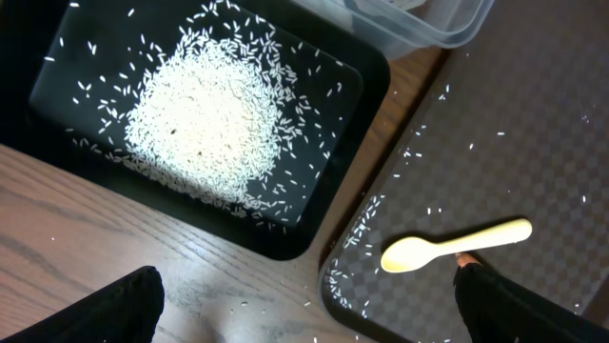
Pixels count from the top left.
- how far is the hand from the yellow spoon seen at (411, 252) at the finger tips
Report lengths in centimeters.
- 23.3 centimeters
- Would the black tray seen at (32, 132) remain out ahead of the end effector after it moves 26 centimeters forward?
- Nope
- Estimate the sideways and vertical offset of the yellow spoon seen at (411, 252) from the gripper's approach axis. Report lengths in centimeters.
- Right: 10.2 centimeters, down: 13.0 centimeters
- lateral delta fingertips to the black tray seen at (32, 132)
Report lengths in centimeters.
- Left: 22.3 centimeters
